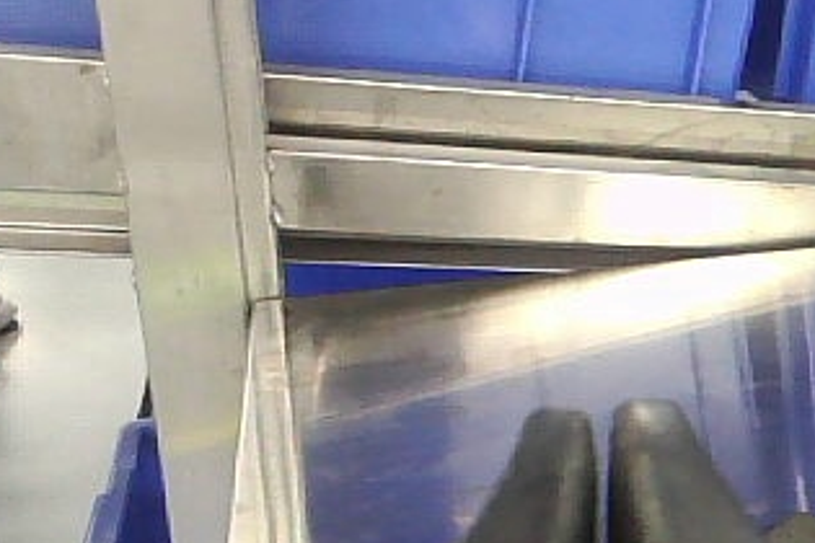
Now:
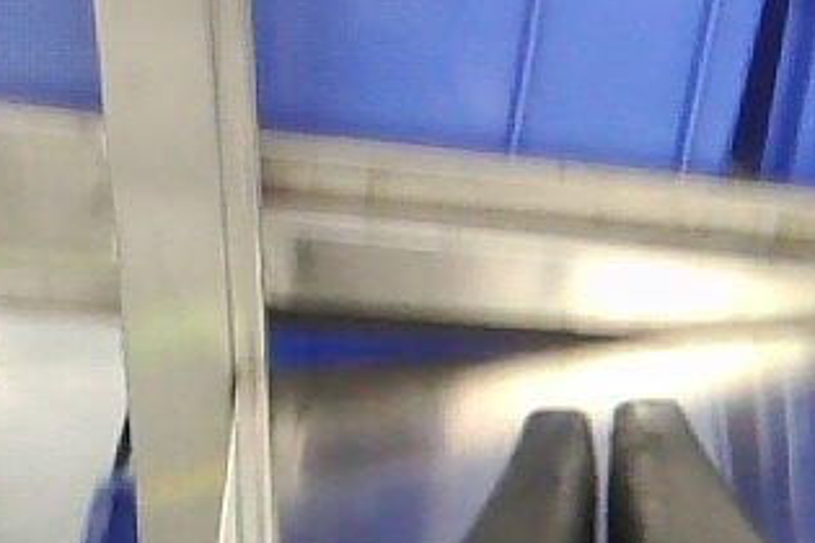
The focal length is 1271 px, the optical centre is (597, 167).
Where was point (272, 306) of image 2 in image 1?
[285, 238]
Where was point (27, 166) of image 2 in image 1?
[31, 108]
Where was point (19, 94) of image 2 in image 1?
[20, 36]
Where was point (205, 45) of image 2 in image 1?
out of view
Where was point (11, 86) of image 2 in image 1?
[12, 28]
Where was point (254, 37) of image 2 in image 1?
out of view
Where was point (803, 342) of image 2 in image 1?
out of view
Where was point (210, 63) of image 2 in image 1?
out of view
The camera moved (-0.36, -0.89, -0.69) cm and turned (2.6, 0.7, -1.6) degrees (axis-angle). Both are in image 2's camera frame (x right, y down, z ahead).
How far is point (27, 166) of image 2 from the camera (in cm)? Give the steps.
Match in image 1: (31, 108)
Lens distortion: small
Corrected for the turn = (31, 108) rotated by (-2.6, -0.7, 1.6) degrees = (14, 149)
Disparity in y = 149 - 166 = -17 px
Pixels from centre = 149 - 167 = -18 px
Depth = (focal length * move down - pixels from centre * move ahead) / disparity = (1271 * (-0.89) - (-18) * (-0.69)) / (-17) = (-1131.19 - 12.42) / (-17) = -1143.61 / (-17) = 67.3 cm
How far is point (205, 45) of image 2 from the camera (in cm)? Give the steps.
Match in image 1: out of view, so can't triangulate
Depth ~ 64.0 cm
